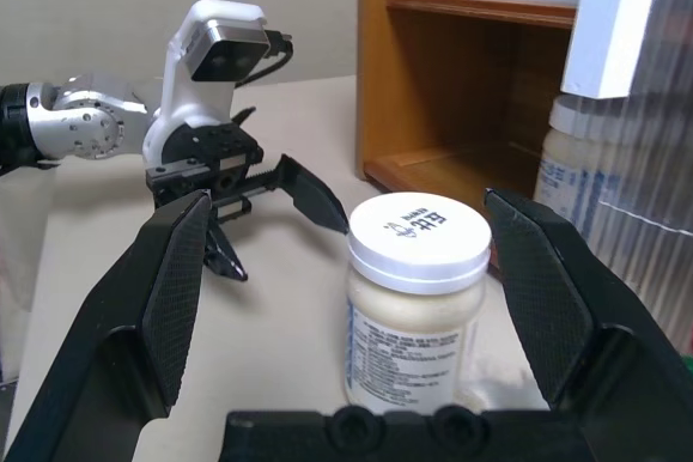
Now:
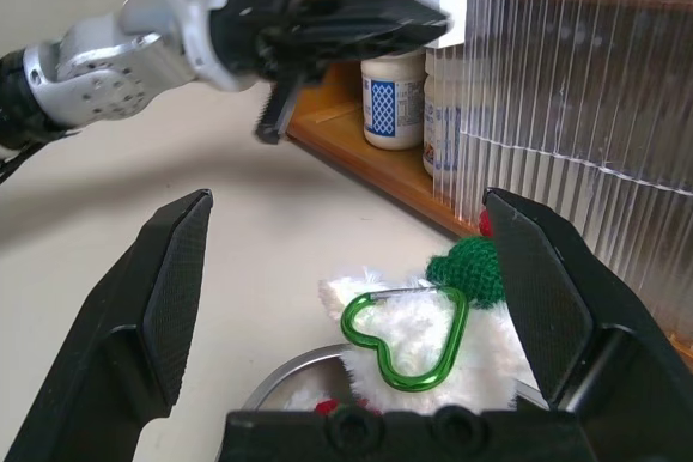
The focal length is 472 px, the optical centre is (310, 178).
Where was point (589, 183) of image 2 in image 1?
out of view
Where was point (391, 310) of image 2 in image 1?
hidden
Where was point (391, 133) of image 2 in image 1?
hidden
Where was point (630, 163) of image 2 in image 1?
out of view
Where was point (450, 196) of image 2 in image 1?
hidden
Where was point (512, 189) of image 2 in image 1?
[666, 283]
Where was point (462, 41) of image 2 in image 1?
[625, 94]
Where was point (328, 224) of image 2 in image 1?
hidden
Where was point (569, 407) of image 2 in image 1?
on the gripper
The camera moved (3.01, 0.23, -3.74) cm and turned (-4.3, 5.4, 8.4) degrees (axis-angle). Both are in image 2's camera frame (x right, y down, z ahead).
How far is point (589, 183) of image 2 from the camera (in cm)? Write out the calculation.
In image 1: out of view, so can't triangulate
Depth by eye ≈ 22.5 cm
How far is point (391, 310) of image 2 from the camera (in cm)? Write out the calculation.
In image 1: hidden, so can't triangulate
Depth by eye ≈ 16.2 cm
